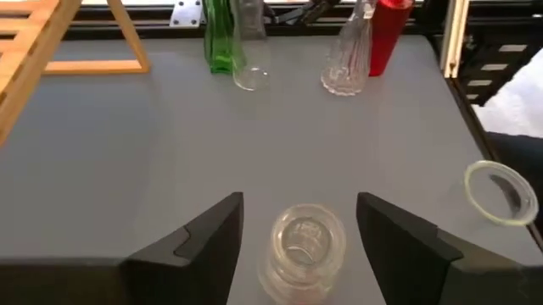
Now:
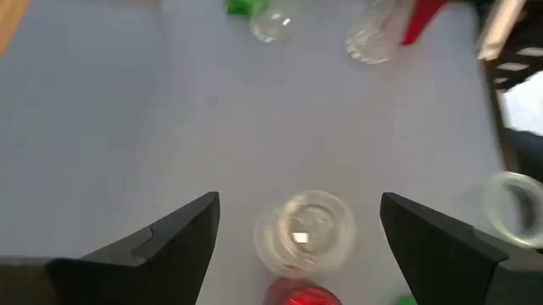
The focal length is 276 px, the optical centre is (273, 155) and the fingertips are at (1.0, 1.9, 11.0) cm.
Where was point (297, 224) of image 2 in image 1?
[292, 241]
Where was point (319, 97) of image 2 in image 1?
[305, 131]
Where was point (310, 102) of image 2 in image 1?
[298, 136]
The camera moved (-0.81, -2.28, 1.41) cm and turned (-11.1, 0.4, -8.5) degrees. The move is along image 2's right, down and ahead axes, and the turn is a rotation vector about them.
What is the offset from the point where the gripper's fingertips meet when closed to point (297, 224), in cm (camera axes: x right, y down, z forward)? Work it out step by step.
In image 1: (292, 241)
Lens distortion: small
Corrected for the turn = (292, 241) rotated by (11.1, -0.4, 8.5) degrees = (281, 187)
Parallax in y = 187 - 224 = -37 px
Pixels from centre = 187 - 155 = 32 px
Depth = (focal length × move down - pixels from centre × move ahead) / parallax = (276 × (-2.28) - 32 × 1.41) / (-37) = (-629.28 - 45.12) / (-37) = -674.4 / (-37) = 18.2 cm
Right of the camera = (x - centre x) × depth / focal length = (297 - 273) × 18.2 / 276 = 1.6 cm
Down from the camera = (y - centre y) × depth / focal length = (224 - 155) × 18.2 / 276 = 4.5 cm
Offset = (right, down, depth) - fingertips = (1.6, 4.5, 18.2) - (1.0, 1.9, 11.0) = (0.6, 2.6, 7.2) cm
Between the fingers? no
